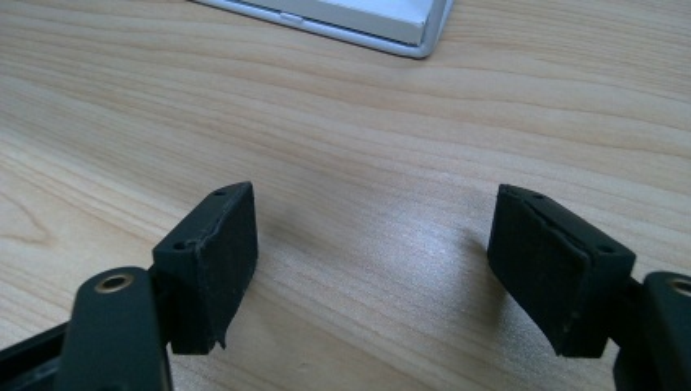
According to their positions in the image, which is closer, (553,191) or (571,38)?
(553,191)

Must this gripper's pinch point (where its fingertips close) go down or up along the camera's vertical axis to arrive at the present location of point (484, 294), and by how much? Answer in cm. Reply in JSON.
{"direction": "down", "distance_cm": 2.1}

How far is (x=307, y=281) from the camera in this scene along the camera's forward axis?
10.1 centimetres

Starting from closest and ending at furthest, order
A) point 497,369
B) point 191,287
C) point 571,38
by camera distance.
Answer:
1. point 191,287
2. point 497,369
3. point 571,38

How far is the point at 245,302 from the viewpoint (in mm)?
99

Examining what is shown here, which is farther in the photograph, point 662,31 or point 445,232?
point 662,31

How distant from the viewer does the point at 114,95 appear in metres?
0.134

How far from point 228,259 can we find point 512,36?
0.148 m

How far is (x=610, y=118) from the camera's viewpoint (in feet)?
0.428

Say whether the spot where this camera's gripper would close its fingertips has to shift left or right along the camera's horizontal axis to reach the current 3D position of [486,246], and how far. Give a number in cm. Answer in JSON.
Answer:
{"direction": "right", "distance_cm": 3.4}

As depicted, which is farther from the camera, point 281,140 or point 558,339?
point 281,140

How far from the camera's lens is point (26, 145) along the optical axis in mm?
123

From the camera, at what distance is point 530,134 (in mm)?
127

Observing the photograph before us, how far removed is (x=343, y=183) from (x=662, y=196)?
10.5 cm

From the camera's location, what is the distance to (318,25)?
14.6 cm

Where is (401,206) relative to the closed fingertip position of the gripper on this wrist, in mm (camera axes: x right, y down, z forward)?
(9, -3, 1)

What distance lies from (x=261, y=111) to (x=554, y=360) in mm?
120

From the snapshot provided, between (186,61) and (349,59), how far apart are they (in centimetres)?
6.6

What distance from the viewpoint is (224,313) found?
73 mm

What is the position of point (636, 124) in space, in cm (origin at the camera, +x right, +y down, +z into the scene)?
(10.7, -2.6, 12.9)

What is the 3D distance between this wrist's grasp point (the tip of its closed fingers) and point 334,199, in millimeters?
13

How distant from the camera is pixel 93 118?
0.129m

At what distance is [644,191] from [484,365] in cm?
8.1

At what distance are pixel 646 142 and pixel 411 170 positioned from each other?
0.282 ft

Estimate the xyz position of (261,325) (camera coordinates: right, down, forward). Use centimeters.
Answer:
(-2.3, 3.5, 9.6)

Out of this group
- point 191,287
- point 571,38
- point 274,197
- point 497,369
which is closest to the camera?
point 191,287

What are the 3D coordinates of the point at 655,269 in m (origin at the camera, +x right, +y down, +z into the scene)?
(0.092, 0.022, 0.104)
